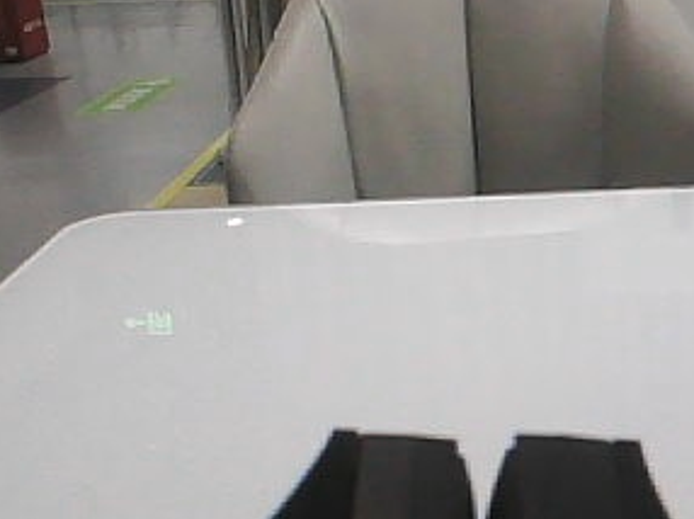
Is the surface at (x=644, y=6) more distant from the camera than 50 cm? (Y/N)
Y
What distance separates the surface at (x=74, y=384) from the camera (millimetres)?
It's 653 mm away.
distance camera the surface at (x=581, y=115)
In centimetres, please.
Roughly 112.6 cm from the viewpoint.
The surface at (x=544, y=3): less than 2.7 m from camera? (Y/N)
Y
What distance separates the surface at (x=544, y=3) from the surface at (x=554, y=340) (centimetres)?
Looks like 58.0 cm.
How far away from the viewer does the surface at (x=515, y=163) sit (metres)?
The camera is 1.160 m from the surface at (x=515, y=163).
